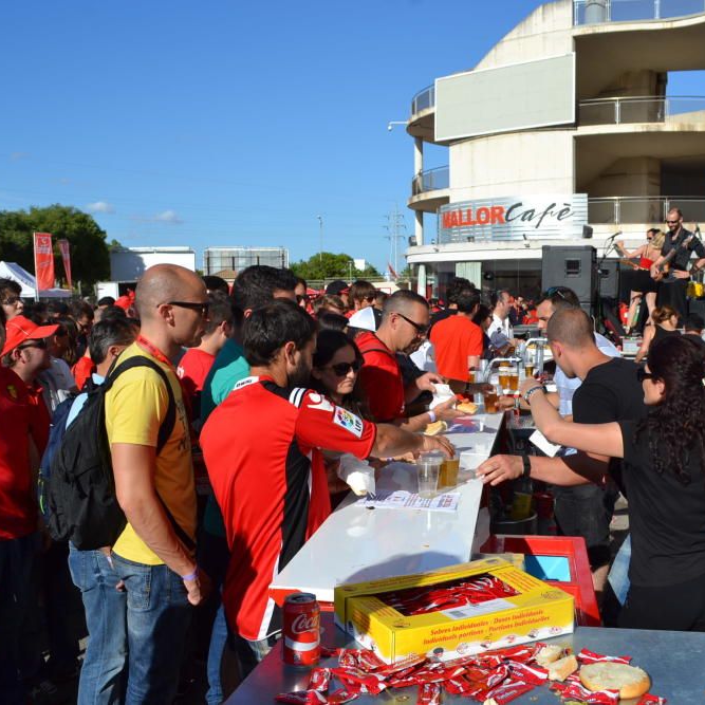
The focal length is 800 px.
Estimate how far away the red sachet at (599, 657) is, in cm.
202.7
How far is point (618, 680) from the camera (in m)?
1.87
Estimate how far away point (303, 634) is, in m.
2.05
